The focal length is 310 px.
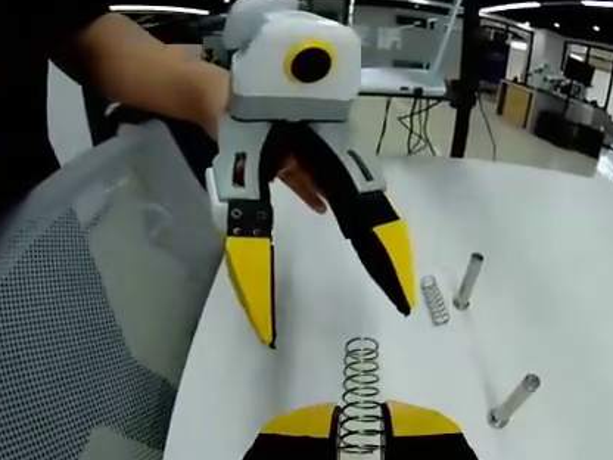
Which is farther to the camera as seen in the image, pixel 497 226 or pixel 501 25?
pixel 501 25

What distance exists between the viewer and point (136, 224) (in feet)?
0.860

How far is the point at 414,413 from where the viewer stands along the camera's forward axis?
0.280 ft

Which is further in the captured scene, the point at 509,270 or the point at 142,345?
the point at 509,270

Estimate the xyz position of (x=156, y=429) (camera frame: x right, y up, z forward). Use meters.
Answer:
(-0.131, -0.157, 0.199)

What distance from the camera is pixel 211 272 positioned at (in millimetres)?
330

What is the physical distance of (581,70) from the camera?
106.03 inches

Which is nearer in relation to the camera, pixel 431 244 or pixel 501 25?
pixel 431 244

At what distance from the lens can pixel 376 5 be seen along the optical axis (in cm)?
444.1

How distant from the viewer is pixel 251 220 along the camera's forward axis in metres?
0.146

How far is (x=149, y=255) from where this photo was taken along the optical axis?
0.871ft

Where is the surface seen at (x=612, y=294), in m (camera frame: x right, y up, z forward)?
(0.377, -0.067, 0.242)

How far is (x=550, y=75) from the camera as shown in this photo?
140.74 inches

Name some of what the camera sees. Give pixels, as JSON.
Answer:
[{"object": "grey mesh chair", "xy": [30, 361]}]

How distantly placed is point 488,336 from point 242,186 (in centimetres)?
23.3

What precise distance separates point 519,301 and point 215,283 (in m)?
0.314

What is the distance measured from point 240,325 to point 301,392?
0.285 ft

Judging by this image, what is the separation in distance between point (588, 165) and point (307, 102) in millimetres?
4868
